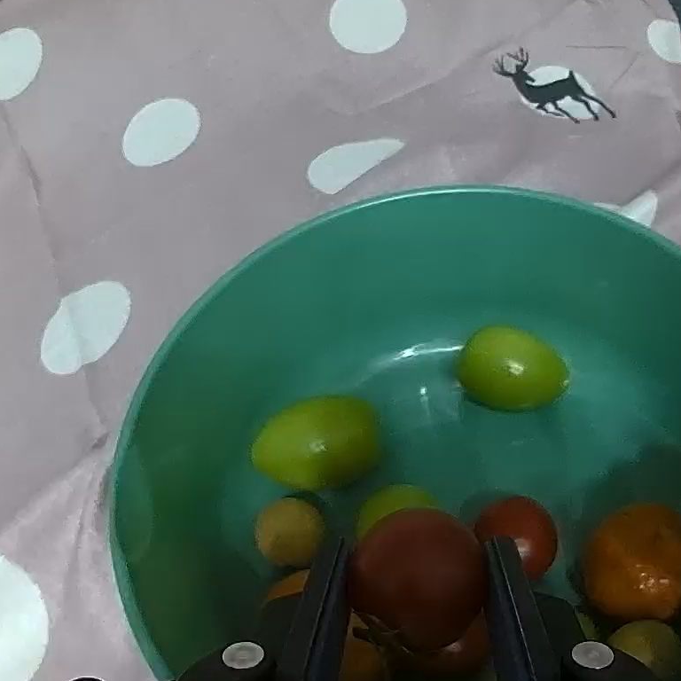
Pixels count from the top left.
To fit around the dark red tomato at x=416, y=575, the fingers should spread 2.8cm.
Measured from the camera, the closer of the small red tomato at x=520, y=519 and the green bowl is the small red tomato.
